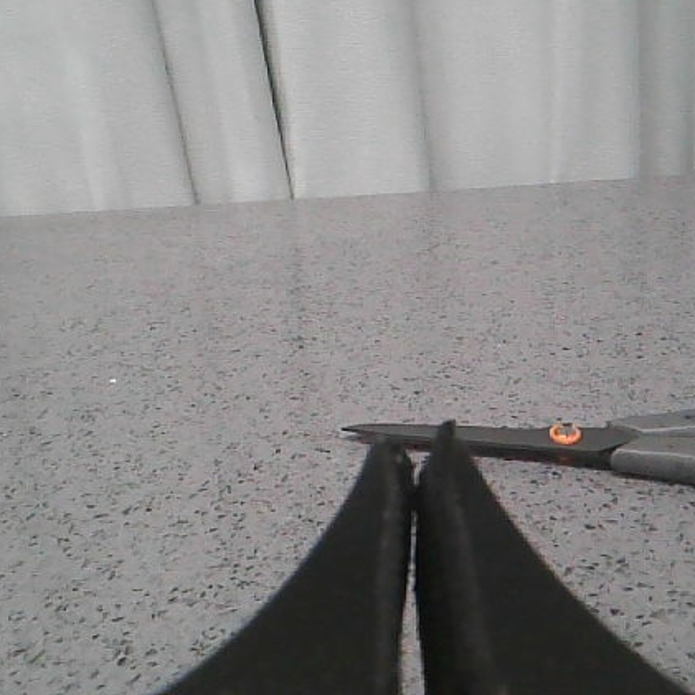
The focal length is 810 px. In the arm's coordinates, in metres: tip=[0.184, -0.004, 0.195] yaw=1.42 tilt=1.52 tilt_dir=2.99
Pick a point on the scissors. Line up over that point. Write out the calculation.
Scissors: at (680, 449)
Going straight down, the gripper lands: below the image
Gap right in the image ≈ 0.085 m
Gap up in the image ≈ 0.129 m
Image right, in the arm's axes = (cos(yaw), sin(yaw)) = (cos(1.42), sin(1.42)) = (0.150, 0.989)
Image up, in the arm's axes = (-sin(yaw), cos(yaw)) = (-0.989, 0.150)
Move = gap right * image right + gap up * image up = 0.085 * (0.150, 0.989) + 0.129 * (-0.989, 0.150) = (-0.115, 0.103) m
New position = tip + move = (0.184, -0.004) + (-0.115, 0.103) = (0.069, 0.099) m
Distance to move = sqrt((-0.115)^2 + 0.103^2) = 0.154 m
Already lined up (within 0.02 m)? 0.154 >= 0.02, so no
